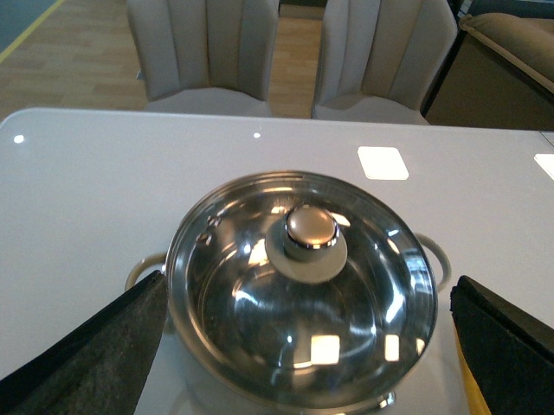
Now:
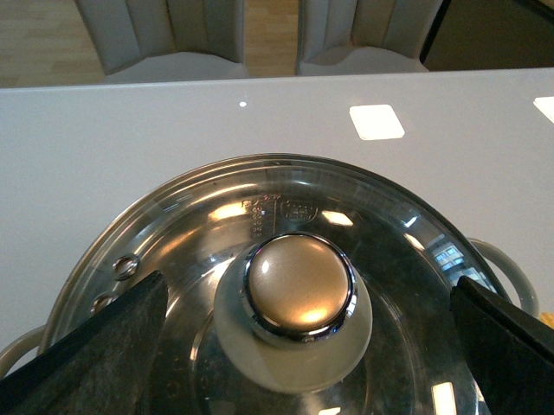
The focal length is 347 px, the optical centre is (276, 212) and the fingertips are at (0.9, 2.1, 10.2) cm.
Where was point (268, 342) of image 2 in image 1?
[292, 256]
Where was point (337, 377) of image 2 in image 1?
[326, 276]
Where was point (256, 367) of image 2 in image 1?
[286, 268]
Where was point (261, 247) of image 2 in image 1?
[291, 211]
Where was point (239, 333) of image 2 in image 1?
[278, 253]
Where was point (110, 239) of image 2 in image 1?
[200, 208]
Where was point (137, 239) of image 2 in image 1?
[216, 209]
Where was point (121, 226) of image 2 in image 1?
[206, 202]
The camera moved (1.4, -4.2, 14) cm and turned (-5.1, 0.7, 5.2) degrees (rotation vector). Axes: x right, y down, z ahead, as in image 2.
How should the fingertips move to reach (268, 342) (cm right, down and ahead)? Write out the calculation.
Same point in image 1: (292, 256)
Lens distortion: small
With the camera's turn undone = (292, 256) rotated by (5.1, -0.7, -5.2) degrees = (290, 223)
Shift in y = 223 - 342 = -119 px
Pixels from centre = 223 - 212 = 11 px
Depth = (focal length × move down - pixels from centre × move ahead) / shift = (347 × (-4.2) - 11 × 14) / (-119) = (-1457.4 - 154) / (-119) = -1611.4 / (-119) = 13.5 cm
Right of the camera = (x - centre x) × depth / focal length = (268 - 276) × 13.5 / 347 = -0.3 cm
Down from the camera = (y - centre y) × depth / focal length = (342 - 212) × 13.5 / 347 = 5.1 cm
From the fingertips = (right, down, depth) - fingertips = (-0.3, 5.1, 13.5) - (0.9, 2.1, 10.2) = (-1.2, 3.0, 3.3) cm
Between the fingers? no
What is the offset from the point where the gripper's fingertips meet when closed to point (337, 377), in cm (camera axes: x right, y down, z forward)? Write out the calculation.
Same point in image 1: (326, 276)
Lens distortion: small
With the camera's turn undone = (326, 276) rotated by (5.1, -0.7, -5.2) degrees = (325, 240)
Shift in y = 240 - 377 = -137 px
Pixels from centre = 240 - 212 = 28 px
Depth = (focal length × move down - pixels from centre × move ahead) / shift = (347 × (-4.2) - 28 × 14) / (-137) = (-1457.4 - 392) / (-137) = -1849.4 / (-137) = 13.5 cm
Right of the camera = (x - centre x) × depth / focal length = (337 - 276) × 13.5 / 347 = 2.4 cm
Down from the camera = (y - centre y) × depth / focal length = (377 - 212) × 13.5 / 347 = 6.4 cm
From the fingertips = (right, down, depth) - fingertips = (2.4, 6.4, 13.5) - (0.9, 2.1, 10.2) = (1.5, 4.3, 3.3) cm
Between the fingers? no
